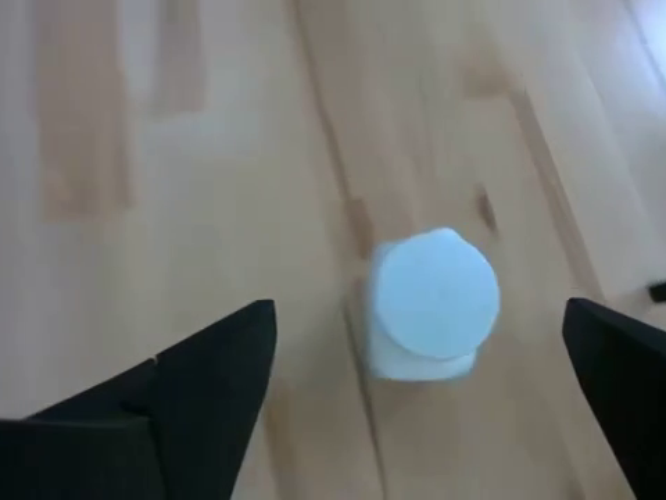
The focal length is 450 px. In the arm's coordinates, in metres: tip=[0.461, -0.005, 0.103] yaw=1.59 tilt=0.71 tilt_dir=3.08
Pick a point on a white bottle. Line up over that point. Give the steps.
White bottle: pixel (433, 300)
Going straight down, the gripper lands at: (420, 341)
Gap right in the image ≈ 0.003 m
Gap up in the image ≈ 0.012 m
Image right, in the arm's axes = (cos(yaw), sin(yaw)) = (cos(1.59), sin(1.59)) = (-0.019, 1.000)
Image up, in the arm's axes = (-sin(yaw), cos(yaw)) = (-1.000, -0.019)
Move = gap right × image right + gap up × image up = 0.003 × (-0.019, 1.000) + 0.012 × (-1.000, -0.019) = (-0.012, 0.003) m
New position = tip + move = (0.461, -0.005) + (-0.012, 0.003) = (0.449, -0.002) m
Distance to move = √((-0.012)² + 0.003²) = 0.012 m
Lined up already (within 0.02 m)? 0.012 < 0.02, so yes
